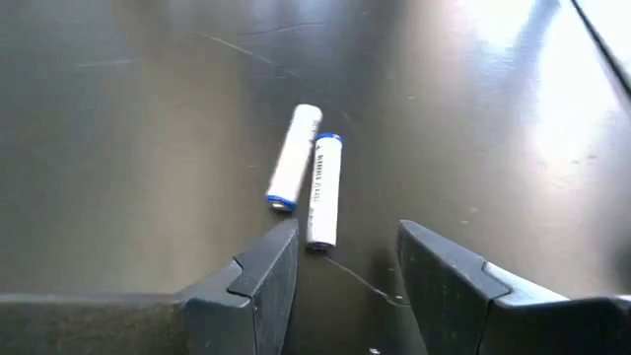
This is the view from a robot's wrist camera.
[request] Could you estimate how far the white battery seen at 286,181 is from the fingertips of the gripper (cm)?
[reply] Distance is 2.8 cm.
